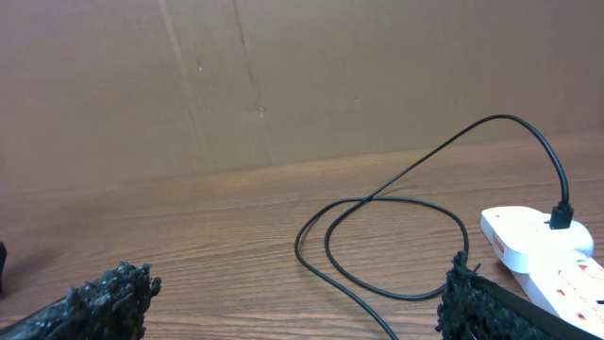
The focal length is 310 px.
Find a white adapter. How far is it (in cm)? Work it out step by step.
Pixel: (545, 254)
Edge pixels: (524, 289), (592, 238)
Span in pixels = sqrt((592 - 524)^2 + (289 - 238)^2) = 85 px
Physical span: about 7.0 cm
Depth = focal length * physical span / span in pixels = 310 * 7.0 / 85 = 25.5 cm
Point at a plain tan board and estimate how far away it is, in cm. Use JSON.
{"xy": [97, 127], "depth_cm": 68.2}
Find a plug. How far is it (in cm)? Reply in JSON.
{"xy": [562, 212], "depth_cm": 26.4}
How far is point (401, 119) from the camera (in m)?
0.593
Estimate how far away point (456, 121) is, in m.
0.581
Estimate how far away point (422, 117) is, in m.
0.587
